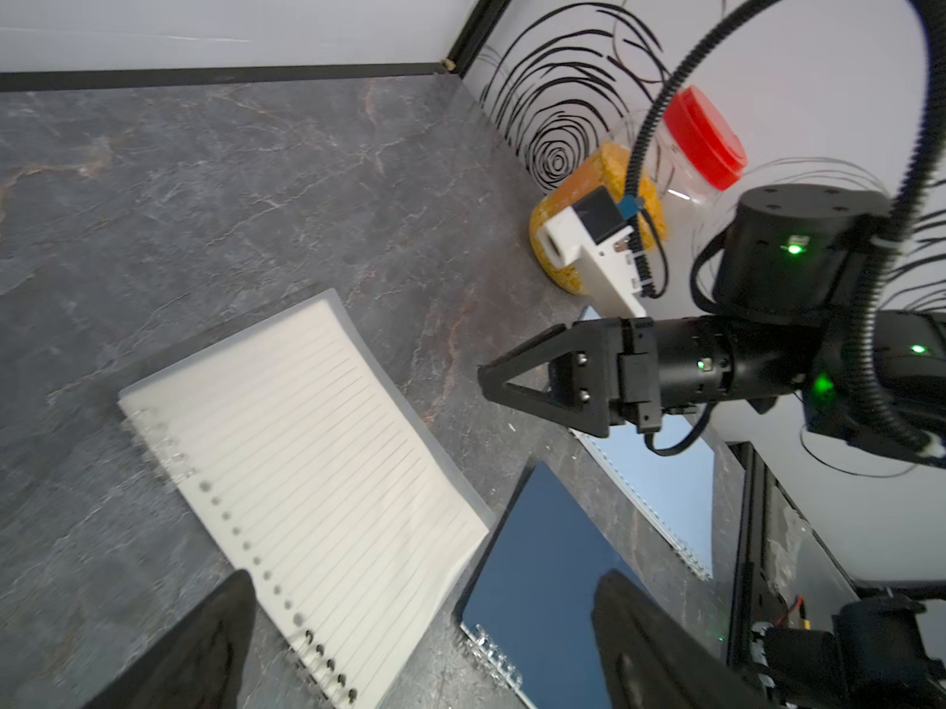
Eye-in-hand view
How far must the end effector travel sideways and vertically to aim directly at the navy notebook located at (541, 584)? 0.090 m right, then 0.203 m down
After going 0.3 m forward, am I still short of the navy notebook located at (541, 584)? no
